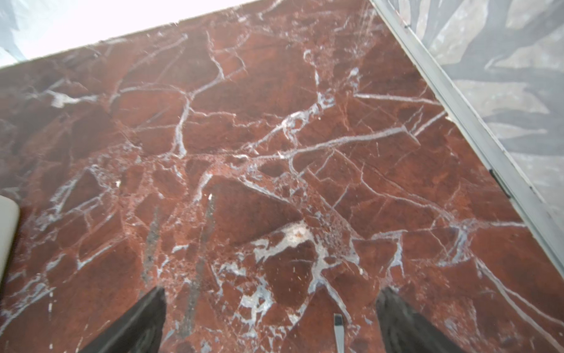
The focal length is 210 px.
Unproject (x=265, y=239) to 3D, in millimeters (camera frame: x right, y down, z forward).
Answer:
(-15, 51, 179)

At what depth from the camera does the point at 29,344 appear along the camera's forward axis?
0.152 meters

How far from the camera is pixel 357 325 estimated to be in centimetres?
15.3

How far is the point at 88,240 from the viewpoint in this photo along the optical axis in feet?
0.598

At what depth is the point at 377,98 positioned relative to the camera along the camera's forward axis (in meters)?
0.232

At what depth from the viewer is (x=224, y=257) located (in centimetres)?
17.4

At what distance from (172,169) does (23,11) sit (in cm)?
34.8

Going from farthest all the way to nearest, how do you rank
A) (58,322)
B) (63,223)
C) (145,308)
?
(63,223) > (58,322) > (145,308)

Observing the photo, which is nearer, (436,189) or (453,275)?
(453,275)

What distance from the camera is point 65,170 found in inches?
8.34

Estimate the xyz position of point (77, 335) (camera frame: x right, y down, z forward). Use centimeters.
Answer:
(-16.3, 11.8, 15.4)

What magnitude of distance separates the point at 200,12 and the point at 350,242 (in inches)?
14.36

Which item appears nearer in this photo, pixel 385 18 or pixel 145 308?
pixel 145 308

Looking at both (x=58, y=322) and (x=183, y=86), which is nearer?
(x=58, y=322)

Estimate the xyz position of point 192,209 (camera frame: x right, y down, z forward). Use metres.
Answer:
(-0.085, 0.030, 0.191)

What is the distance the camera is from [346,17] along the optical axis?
0.286 meters

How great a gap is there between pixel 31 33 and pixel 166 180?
1.176 ft

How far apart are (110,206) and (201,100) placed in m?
0.142

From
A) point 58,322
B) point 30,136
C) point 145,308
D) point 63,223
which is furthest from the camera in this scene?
point 30,136

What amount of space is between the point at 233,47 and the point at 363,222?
25.7cm

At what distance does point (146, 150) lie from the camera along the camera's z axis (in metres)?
0.219

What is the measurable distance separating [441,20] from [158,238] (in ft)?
1.372

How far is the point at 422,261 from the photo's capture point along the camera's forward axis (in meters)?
0.168
